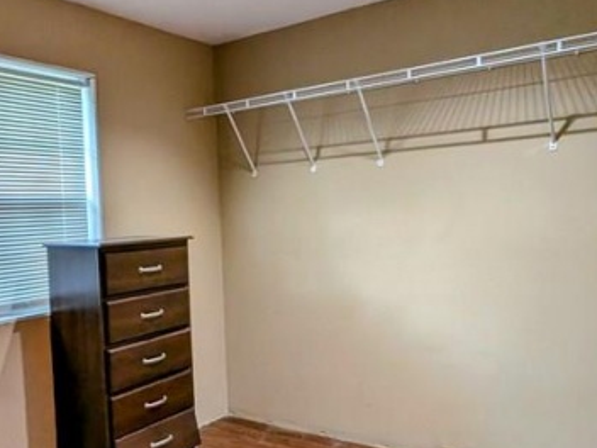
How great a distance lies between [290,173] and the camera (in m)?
3.68

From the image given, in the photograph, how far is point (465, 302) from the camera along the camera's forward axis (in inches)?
125

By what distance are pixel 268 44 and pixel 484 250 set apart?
1.72 metres

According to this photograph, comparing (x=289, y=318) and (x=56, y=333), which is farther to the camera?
(x=289, y=318)

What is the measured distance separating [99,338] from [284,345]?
56.8 inches

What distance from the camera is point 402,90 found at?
10.9 ft

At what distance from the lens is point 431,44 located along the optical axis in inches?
127

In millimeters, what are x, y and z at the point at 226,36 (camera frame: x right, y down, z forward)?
(-469, -1130, 3733)

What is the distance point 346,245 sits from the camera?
138 inches

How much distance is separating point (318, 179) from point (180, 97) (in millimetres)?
961

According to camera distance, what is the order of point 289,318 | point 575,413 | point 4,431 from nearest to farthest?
point 4,431
point 575,413
point 289,318

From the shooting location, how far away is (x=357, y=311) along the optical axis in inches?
137

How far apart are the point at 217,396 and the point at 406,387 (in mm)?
1243

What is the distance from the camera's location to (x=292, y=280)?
12.1ft

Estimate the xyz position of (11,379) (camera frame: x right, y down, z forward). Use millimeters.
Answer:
(-1308, 705, 2526)

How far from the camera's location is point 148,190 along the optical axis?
3363 millimetres

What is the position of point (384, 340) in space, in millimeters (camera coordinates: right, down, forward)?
(441, 649, 3403)

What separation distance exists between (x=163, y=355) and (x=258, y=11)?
1885 millimetres

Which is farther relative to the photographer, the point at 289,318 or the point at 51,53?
the point at 289,318

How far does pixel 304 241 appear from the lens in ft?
11.9

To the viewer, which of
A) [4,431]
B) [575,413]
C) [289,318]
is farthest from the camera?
[289,318]

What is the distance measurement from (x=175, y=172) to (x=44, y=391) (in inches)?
58.5

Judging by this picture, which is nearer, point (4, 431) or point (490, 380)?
point (4, 431)
